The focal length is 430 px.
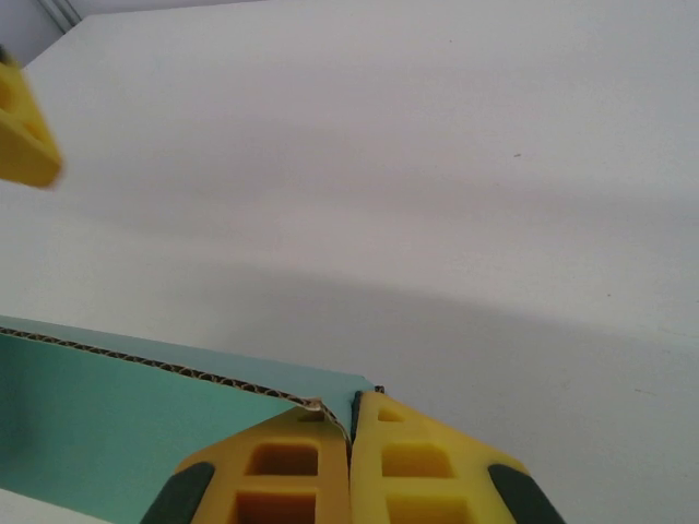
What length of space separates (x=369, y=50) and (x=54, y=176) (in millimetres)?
323

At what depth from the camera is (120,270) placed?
0.310m

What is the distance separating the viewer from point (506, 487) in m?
0.058

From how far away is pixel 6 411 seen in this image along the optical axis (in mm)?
133

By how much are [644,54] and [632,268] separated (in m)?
0.194

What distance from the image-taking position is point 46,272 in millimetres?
330

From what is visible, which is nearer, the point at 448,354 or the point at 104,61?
the point at 448,354

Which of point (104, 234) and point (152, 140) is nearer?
point (104, 234)

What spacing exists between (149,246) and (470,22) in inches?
13.54

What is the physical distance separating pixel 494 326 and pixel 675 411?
0.080 metres

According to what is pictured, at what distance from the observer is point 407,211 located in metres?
0.276

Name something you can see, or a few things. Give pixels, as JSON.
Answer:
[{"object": "corrugated card", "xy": [120, 420]}]

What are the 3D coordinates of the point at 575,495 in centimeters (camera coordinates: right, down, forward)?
(8.9, 9.3, 16.8)

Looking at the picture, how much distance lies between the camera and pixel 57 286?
31.7cm

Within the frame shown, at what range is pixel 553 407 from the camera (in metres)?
0.188

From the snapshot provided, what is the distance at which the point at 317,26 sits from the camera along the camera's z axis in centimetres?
46.3

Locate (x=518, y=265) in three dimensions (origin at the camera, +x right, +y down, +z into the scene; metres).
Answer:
(0.091, 0.003, 0.234)

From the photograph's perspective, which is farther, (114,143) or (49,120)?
(49,120)
